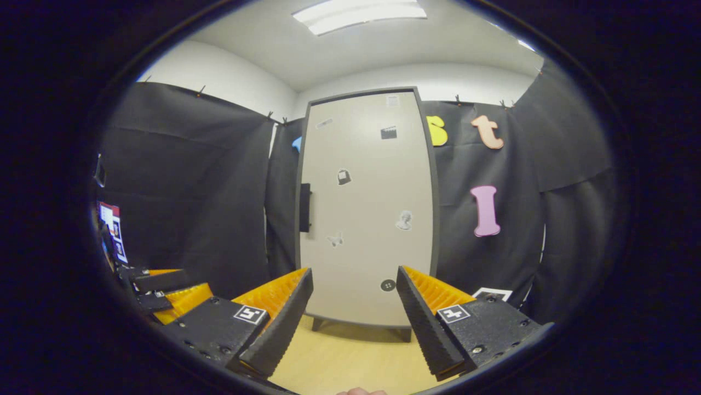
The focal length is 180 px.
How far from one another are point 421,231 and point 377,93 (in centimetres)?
50.1

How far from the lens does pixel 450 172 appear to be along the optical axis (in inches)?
34.09

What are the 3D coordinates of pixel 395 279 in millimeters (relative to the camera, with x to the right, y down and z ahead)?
(112, 229, 407)

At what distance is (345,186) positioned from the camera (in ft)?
1.543

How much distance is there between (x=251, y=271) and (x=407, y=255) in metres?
1.063

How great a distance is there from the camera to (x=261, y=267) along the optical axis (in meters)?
1.051

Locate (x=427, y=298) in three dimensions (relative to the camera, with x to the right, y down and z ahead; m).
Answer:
(0.048, 0.069, 0.087)

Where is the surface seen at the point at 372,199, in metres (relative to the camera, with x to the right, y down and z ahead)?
(0.053, -0.007, 0.445)

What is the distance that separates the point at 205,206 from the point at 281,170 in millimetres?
602

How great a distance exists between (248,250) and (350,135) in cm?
102.6

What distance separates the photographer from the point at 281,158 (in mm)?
1166

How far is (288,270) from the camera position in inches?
41.15

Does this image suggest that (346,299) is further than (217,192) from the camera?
No

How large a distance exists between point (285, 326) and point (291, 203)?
3.529 feet

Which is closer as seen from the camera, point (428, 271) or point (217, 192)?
point (428, 271)

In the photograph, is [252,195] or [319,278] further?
[252,195]

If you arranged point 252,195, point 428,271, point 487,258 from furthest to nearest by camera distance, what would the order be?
point 252,195 → point 487,258 → point 428,271

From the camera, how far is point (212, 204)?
83.8 centimetres

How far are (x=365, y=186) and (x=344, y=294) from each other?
13.96 inches

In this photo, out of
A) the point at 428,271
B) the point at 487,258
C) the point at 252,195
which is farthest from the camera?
the point at 252,195

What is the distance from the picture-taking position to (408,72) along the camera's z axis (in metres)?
1.105

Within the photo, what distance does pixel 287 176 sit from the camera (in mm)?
1124

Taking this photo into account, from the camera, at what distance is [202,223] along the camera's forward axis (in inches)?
30.76
